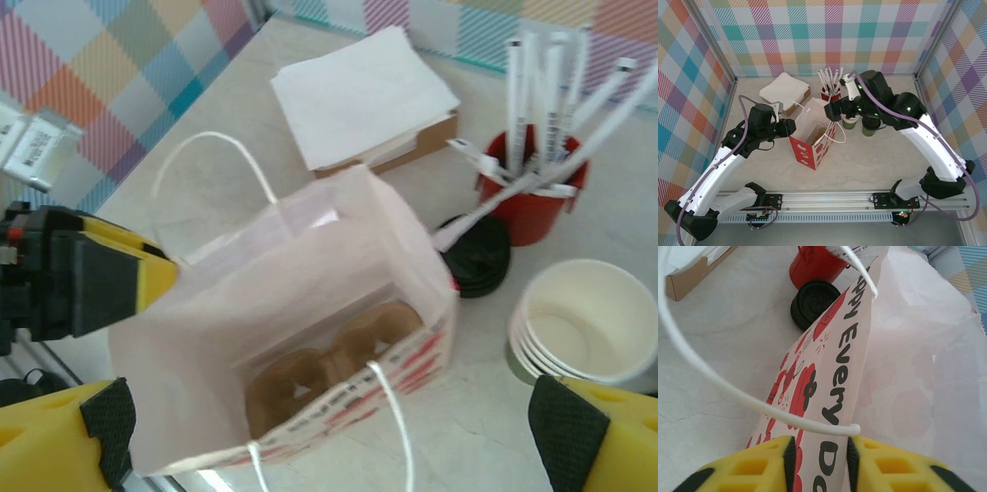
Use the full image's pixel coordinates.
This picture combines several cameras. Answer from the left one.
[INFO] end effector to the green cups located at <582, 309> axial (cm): 21.0
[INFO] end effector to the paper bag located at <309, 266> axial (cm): 26.4
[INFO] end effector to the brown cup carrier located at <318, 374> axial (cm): 28.0
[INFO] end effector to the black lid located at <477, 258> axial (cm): 33.6
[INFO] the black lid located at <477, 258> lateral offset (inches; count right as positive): 6.7
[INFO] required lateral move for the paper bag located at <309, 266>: left
